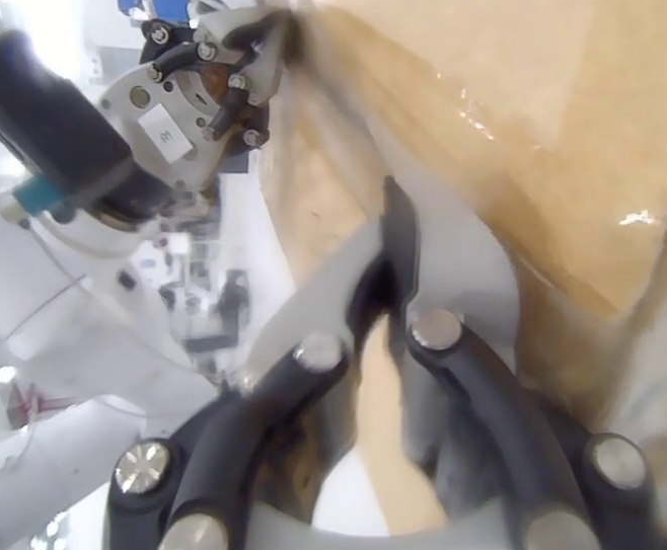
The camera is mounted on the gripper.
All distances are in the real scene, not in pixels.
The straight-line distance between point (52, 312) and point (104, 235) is 62 mm.
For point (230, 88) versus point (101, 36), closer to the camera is point (230, 88).
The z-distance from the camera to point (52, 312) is 330 mm.
